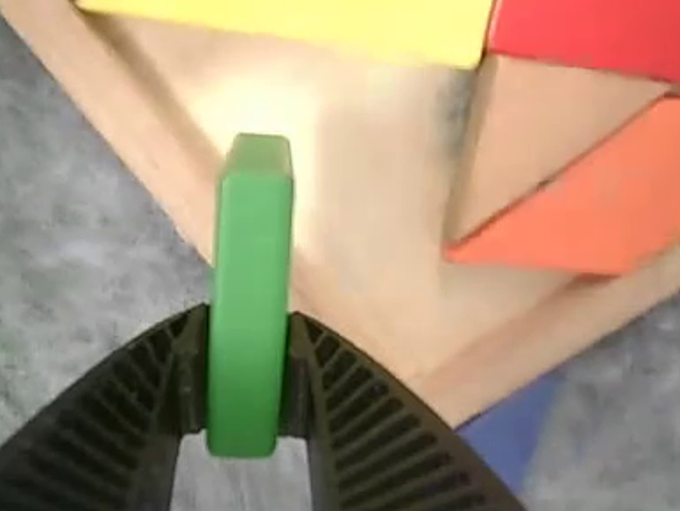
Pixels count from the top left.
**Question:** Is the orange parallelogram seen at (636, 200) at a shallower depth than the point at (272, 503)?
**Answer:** yes

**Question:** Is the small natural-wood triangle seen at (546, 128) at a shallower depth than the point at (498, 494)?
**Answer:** no

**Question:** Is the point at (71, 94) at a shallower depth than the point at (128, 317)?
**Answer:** yes

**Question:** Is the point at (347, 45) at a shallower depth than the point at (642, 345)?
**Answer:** yes

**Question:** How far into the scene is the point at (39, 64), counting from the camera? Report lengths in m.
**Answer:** approx. 0.141 meters

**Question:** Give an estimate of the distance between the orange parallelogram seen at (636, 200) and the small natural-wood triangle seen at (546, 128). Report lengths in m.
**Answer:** approx. 0.023 meters

